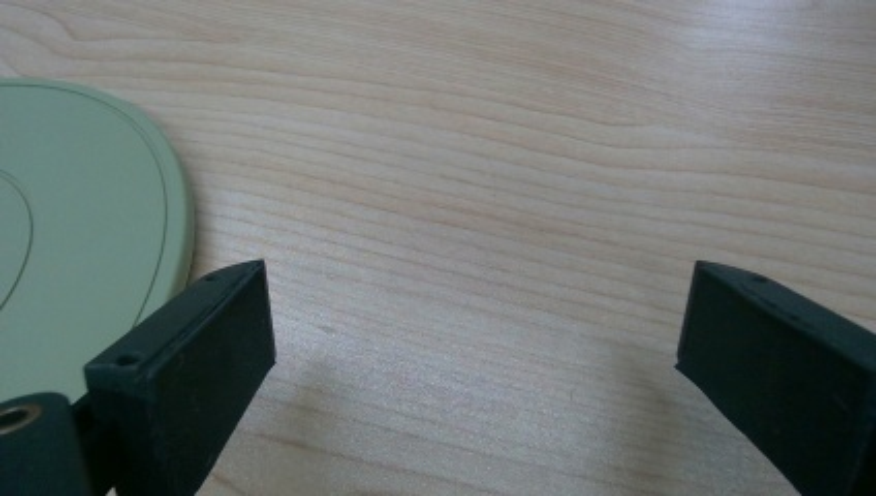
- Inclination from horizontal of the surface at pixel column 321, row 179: 0°
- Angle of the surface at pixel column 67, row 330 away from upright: 87°
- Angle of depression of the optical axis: 60°
